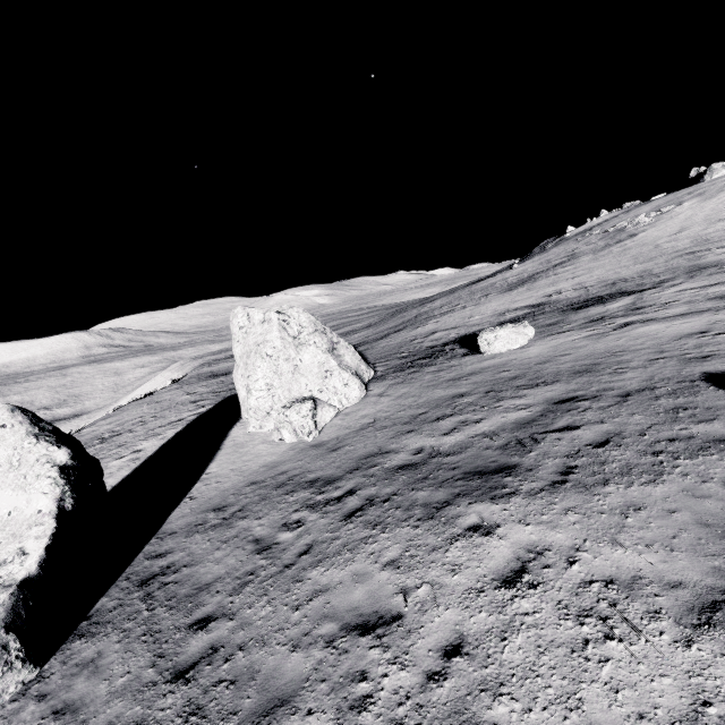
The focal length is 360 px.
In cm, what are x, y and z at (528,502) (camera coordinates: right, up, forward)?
(312, -263, 682)

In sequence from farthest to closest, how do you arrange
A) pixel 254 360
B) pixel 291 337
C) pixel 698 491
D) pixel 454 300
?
pixel 454 300
pixel 291 337
pixel 254 360
pixel 698 491

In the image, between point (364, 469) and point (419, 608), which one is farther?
point (364, 469)

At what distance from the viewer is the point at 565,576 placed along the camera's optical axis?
208 inches

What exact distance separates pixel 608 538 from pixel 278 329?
13.9 metres

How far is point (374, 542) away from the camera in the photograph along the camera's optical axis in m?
7.46

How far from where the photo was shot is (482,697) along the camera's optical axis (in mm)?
4355

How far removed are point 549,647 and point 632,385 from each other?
8.43 meters

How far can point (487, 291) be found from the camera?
41.3 metres

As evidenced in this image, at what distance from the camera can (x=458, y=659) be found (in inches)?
189

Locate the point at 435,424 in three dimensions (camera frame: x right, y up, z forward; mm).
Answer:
(2420, -2045, 12008)

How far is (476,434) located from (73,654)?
10851mm

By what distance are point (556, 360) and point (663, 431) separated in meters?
6.71

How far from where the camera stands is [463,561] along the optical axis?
20.1ft

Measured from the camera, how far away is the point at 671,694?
12.4ft

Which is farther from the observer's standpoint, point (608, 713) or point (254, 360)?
point (254, 360)

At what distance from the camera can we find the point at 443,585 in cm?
586

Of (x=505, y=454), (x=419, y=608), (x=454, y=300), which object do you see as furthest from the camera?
(x=454, y=300)

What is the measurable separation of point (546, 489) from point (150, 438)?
26.9 metres

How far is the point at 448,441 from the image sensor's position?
10.7 metres

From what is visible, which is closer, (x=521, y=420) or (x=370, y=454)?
(x=521, y=420)

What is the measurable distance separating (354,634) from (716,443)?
7613 millimetres

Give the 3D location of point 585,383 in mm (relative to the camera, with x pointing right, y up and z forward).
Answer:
(7004, -659, 11406)
